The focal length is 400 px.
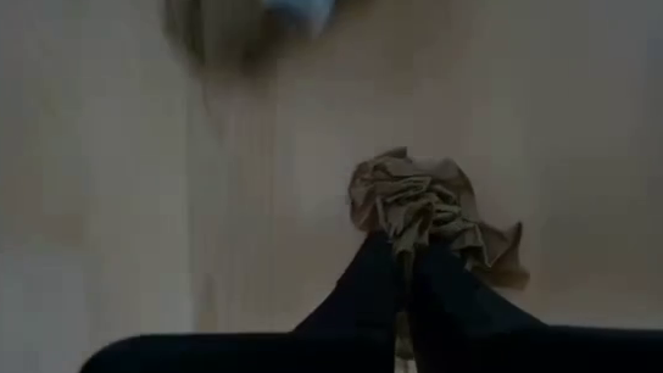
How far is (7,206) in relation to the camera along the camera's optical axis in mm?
229

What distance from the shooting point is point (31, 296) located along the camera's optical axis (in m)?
0.23

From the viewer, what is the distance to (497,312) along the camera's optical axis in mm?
59

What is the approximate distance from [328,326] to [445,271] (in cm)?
2.9

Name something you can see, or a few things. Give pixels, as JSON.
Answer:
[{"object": "brown scrap", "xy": [434, 220]}]

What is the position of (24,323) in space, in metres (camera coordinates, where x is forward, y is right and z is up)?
(0.225, -0.166, -0.075)

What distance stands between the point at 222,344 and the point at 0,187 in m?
0.26

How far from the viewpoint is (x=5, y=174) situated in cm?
22.8

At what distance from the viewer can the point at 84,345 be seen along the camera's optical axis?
0.706 ft

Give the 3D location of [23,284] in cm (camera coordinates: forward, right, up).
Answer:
(22.8, -16.9, -5.4)

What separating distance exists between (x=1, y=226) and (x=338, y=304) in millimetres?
248

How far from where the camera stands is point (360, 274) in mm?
75

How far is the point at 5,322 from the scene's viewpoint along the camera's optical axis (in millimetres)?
227

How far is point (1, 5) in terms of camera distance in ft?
0.70
